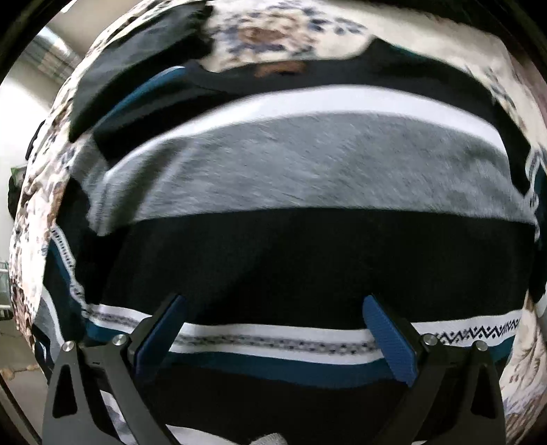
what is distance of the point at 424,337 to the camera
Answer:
It's about 6.0 centimetres away.
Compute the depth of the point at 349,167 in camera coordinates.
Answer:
Looks like 12.0 centimetres.
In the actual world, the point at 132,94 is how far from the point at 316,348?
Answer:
I'd say 30.7 centimetres.
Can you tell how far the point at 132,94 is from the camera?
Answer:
About 18.3 centimetres from the camera.
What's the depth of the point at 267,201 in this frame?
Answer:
Depth: 13.0 centimetres.
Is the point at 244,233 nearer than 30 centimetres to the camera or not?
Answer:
yes
